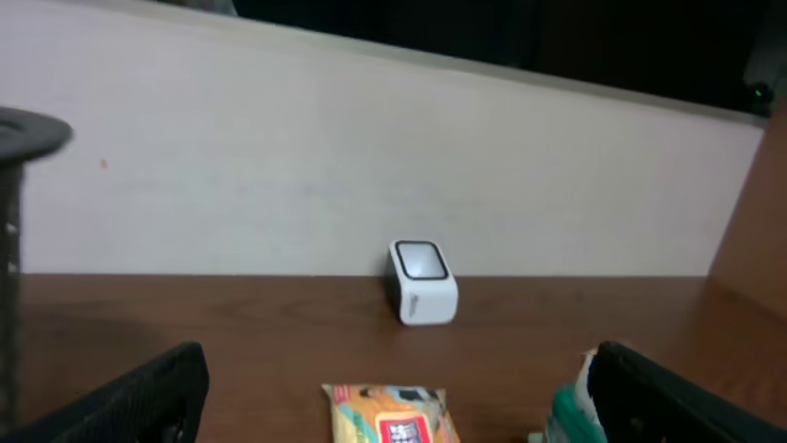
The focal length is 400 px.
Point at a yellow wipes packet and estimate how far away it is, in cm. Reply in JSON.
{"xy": [381, 414], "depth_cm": 36.3}
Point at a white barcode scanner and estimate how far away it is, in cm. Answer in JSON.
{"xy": [422, 288], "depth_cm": 55.9}
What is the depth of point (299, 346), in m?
0.489
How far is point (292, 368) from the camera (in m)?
0.453
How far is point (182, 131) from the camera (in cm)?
54.0
